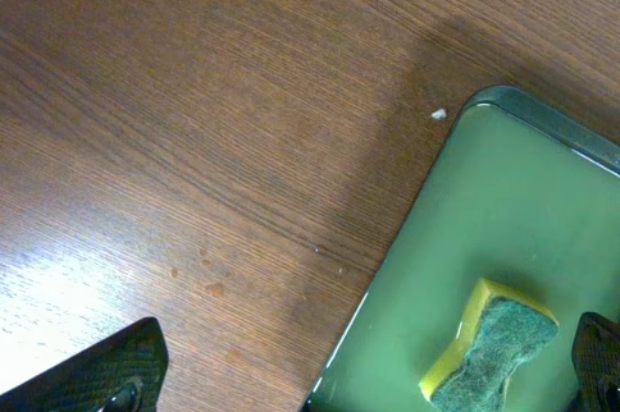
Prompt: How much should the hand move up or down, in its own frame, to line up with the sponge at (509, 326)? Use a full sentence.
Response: The TCP, moving up or down in gripper coordinates to center on the sponge at (509, 326), needs to go 0.125 metres down.

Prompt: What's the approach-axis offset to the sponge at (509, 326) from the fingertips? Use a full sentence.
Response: The sponge at (509, 326) lies ahead of the gripper tips, along the gripper axis, by 0.132 metres.

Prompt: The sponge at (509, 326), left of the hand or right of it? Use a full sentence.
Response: With the gripper as reference, the sponge at (509, 326) sits to the right.

